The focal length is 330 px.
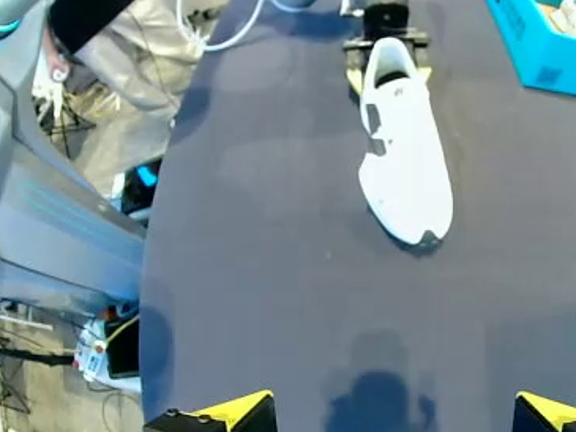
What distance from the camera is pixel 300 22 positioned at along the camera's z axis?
0.65 meters

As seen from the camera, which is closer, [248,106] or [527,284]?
[527,284]

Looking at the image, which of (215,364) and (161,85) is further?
(161,85)

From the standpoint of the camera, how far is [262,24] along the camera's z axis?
682 mm

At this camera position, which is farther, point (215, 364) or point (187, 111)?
point (187, 111)

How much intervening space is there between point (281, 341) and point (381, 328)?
12.8 cm

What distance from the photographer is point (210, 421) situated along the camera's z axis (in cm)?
7.8

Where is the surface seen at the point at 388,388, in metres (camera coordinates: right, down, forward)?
(0.112, 0.205, 0.343)

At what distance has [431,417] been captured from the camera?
31.5cm

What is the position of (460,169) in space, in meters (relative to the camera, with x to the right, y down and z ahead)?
(0.238, -0.074, 0.426)

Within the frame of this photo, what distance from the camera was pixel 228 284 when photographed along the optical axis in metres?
0.45

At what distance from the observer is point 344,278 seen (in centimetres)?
41.0

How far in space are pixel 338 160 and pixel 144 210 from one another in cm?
88.8

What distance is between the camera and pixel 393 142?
15.08 inches

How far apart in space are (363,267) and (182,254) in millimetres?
273

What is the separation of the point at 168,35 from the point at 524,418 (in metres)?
1.60

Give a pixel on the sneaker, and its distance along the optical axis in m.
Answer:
[398, 150], 0.378 m

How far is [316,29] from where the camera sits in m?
0.63
